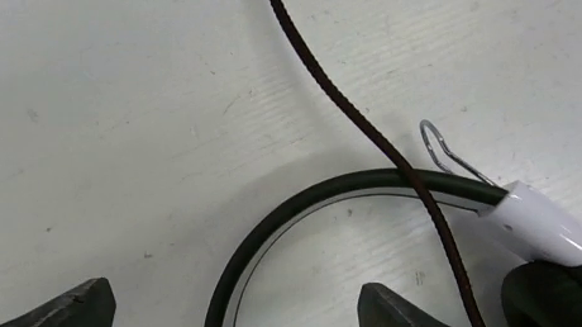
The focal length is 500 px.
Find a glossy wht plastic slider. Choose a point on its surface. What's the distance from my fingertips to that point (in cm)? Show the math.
Where the fingertips would meet: at (233, 294), depth ≈ 14.9 cm
Glossy wht plastic slider: at (548, 233), depth ≈ 16.8 cm
Forward = object depth − fingertip depth = 16.8 − 14.9 = 1.9 cm
Right of the fingertips ≈ 10.7 cm
Down from the fingertips ≈ -1.8 cm
Distance = √(forward² + right² + down²) = √(1.9² + 10.7² + (-1.8)²) = 11.0 cm
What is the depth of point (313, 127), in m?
0.217
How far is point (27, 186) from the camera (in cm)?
22.2
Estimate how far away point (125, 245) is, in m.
0.226
